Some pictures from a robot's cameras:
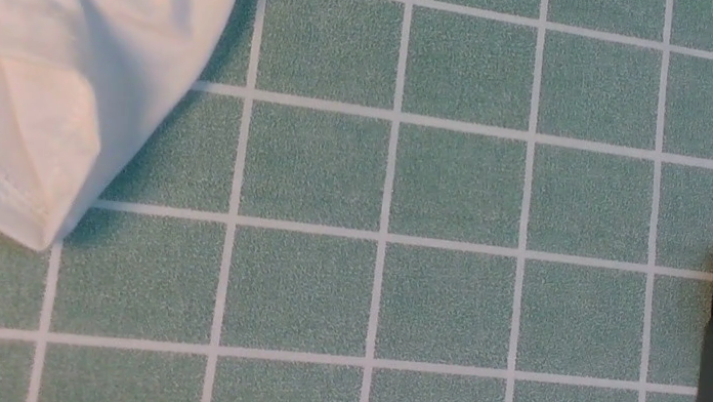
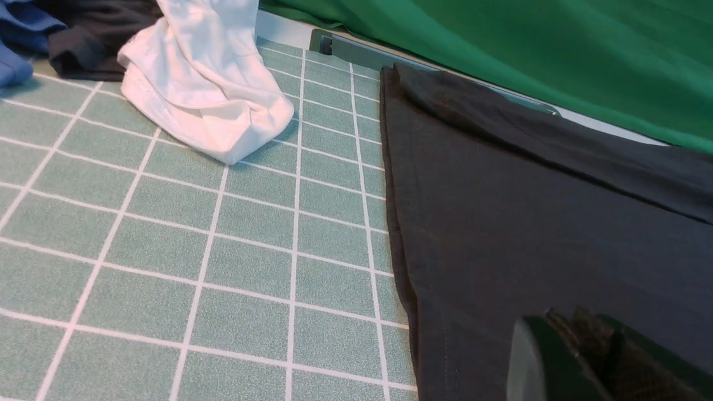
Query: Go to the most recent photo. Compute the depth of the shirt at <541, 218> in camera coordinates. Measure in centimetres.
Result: 46.0 cm
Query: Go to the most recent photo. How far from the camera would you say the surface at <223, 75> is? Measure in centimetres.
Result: 41.8 cm
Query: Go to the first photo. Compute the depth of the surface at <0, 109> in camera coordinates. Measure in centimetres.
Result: 28.1 cm
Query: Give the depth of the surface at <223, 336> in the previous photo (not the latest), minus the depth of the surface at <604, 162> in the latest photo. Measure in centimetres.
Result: -27.4 cm
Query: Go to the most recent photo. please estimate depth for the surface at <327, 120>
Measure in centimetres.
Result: 46.0 cm
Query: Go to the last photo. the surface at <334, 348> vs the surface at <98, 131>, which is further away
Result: the surface at <98, 131>
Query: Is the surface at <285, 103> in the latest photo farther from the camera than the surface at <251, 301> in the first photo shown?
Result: yes
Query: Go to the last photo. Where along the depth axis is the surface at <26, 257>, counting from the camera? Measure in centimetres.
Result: 25.5 cm
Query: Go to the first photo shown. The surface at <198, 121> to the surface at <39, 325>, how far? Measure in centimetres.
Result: 7.8 cm
